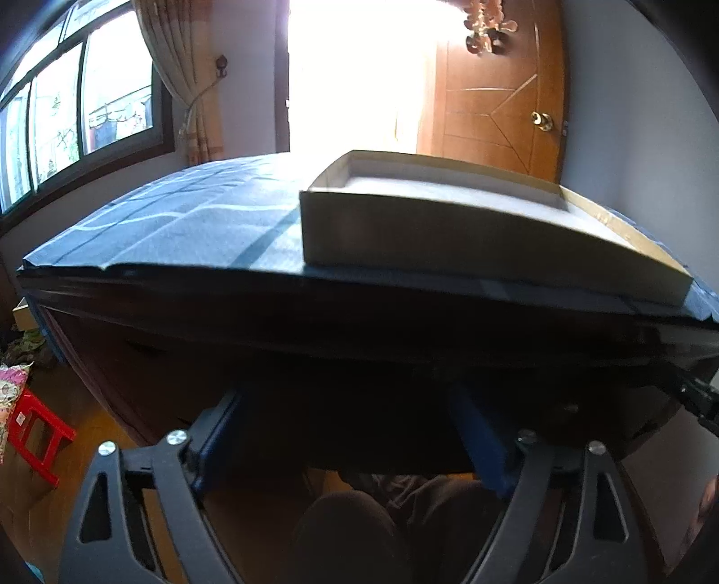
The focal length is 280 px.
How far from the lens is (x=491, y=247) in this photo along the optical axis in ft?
0.31

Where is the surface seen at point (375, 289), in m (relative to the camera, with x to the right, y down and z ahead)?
(0.007, -0.006, 0.092)

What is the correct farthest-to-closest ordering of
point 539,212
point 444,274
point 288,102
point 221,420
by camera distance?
point 288,102, point 539,212, point 444,274, point 221,420

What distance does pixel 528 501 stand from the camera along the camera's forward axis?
0.04 m

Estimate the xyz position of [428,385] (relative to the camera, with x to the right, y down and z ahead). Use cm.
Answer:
(3.3, 3.4, 11.3)

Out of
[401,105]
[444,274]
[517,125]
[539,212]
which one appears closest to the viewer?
[444,274]

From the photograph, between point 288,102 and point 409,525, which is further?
point 288,102

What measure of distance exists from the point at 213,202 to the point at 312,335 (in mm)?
159

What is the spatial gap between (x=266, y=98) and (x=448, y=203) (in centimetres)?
122.1

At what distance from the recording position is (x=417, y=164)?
0.28 metres

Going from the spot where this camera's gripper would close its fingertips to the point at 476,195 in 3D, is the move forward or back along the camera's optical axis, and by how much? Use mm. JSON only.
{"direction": "forward", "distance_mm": 112}

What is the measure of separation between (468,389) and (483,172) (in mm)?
290

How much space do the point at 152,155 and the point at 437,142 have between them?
1.31 m

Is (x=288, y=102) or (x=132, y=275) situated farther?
(x=288, y=102)

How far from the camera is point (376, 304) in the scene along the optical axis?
0.09 m

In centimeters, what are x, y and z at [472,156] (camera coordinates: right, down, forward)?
(47.8, -60.0, 90.7)

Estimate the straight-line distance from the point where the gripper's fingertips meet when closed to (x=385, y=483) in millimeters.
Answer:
342

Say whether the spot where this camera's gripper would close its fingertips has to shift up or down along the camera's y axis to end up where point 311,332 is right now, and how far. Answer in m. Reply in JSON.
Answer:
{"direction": "up", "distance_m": 0.025}

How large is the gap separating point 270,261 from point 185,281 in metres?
0.04

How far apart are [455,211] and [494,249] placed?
22mm

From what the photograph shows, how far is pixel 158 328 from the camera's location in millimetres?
117

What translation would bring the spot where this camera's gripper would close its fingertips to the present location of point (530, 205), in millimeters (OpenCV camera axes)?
(193, -144, 109)

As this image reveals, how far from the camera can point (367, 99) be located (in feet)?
6.25

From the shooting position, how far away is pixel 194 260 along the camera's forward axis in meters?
0.10

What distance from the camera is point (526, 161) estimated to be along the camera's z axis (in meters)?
0.68

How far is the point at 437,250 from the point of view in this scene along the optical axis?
0.10m

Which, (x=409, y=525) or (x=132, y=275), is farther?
(x=409, y=525)
